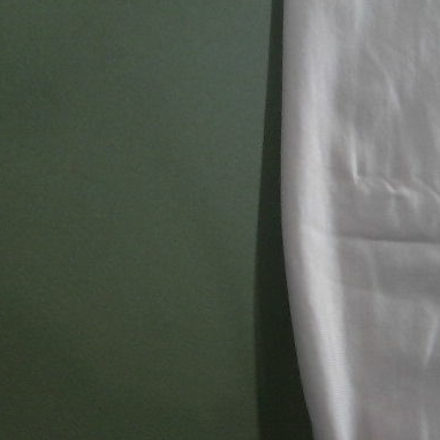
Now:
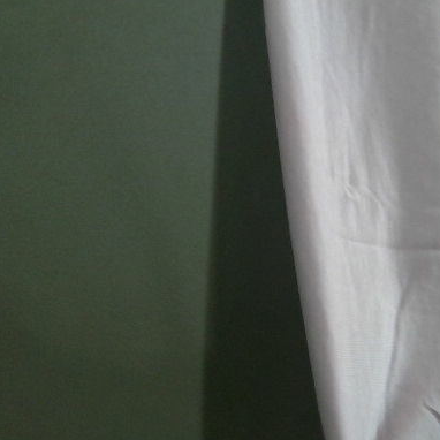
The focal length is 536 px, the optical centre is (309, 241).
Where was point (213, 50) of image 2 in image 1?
[255, 23]
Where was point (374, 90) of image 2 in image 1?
[433, 70]
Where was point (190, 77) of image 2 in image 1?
[229, 52]
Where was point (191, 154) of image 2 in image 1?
[230, 137]
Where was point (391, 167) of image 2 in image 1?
out of view
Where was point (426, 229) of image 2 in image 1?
out of view
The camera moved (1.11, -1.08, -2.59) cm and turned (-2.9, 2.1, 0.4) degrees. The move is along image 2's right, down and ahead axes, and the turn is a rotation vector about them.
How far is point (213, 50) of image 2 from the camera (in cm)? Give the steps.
Same point in image 1: (255, 23)
Lens distortion: small
Without the rotation = (255, 23) rotated by (2.9, -2.1, -0.4) degrees = (232, -10)
Shift in y = -10 − 50 = -60 px
Pixels from centre = -10 − 241 = -251 px
Depth = (focal length × move down − pixels from centre × move ahead) / shift = (536 × (-1.08) − (-251) × (-2.59)) / (-60) = (-578.88 − 650.09) / (-60) = -1228.97 / (-60) = 20.5 cm
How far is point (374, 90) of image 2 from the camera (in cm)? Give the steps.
Same point in image 1: (433, 70)
Lens distortion: small
Without the rotation = (433, 70) rotated by (2.9, -2.1, -0.4) degrees = (413, 40)
Shift in y = 40 − 90 = -50 px
Pixels from centre = 40 − 241 = -201 px
Depth = (focal length × move down − pixels from centre × move ahead) / shift = (536 × (-1.08) − (-201) × (-2.59)) / (-50) = (-578.88 − 520.59) / (-50) = -1099.47 / (-50) = 22.0 cm
